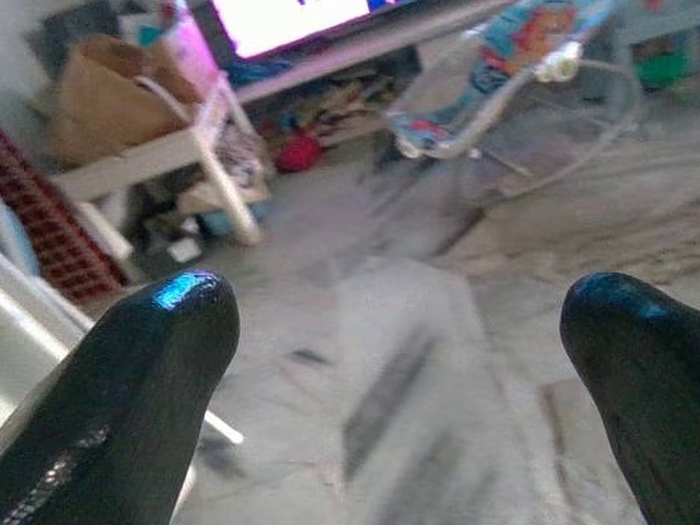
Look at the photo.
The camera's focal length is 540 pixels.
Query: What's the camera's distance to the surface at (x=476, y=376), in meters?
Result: 1.016
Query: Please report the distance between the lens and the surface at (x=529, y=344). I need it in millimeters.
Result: 1028
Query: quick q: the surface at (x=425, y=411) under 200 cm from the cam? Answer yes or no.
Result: yes
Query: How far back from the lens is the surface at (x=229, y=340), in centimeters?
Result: 10.0
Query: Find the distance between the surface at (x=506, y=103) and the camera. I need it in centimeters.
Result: 127.6
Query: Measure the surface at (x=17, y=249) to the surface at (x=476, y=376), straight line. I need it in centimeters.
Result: 79.9
